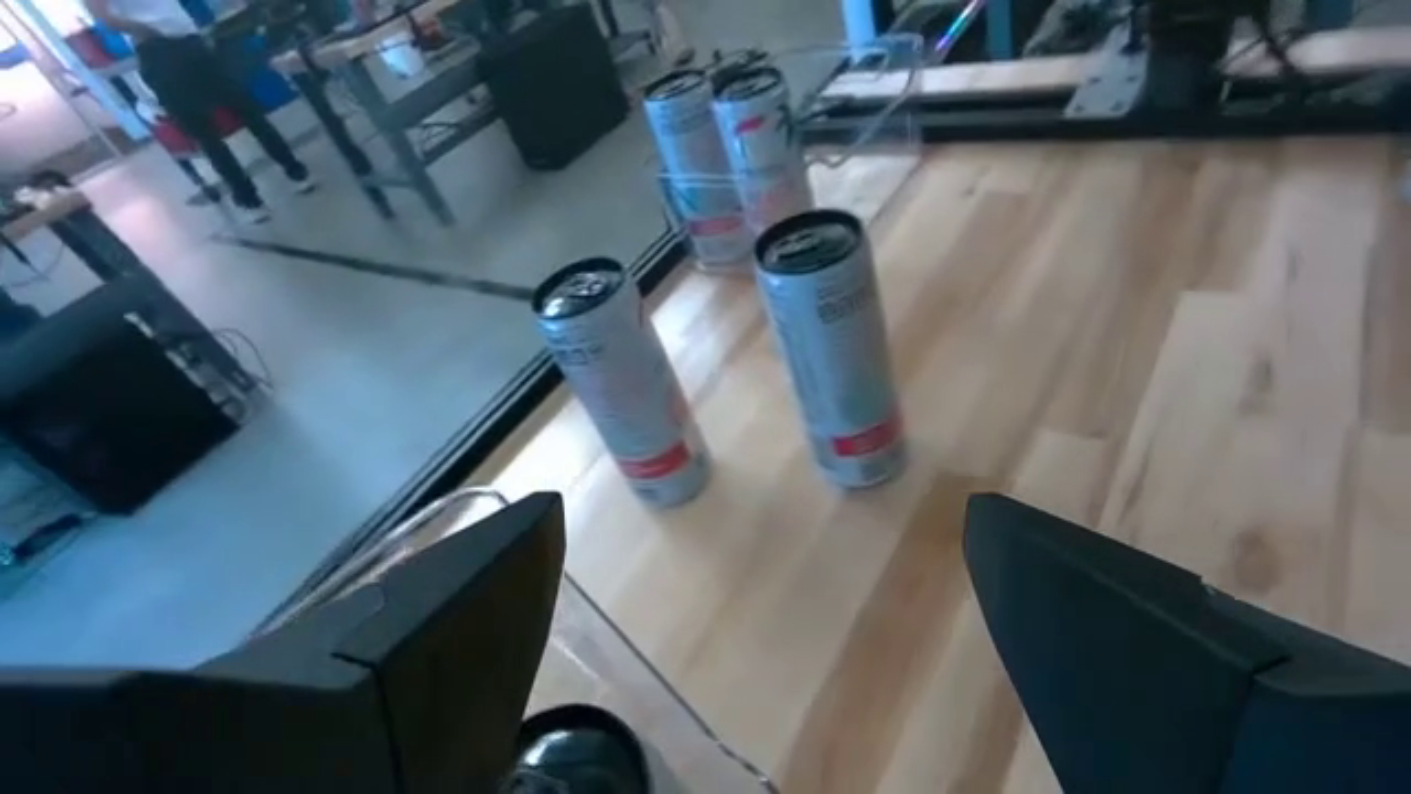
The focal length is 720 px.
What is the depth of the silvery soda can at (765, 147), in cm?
54.2
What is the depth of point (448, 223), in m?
3.648
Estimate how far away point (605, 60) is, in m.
3.698
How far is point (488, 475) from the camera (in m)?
0.542
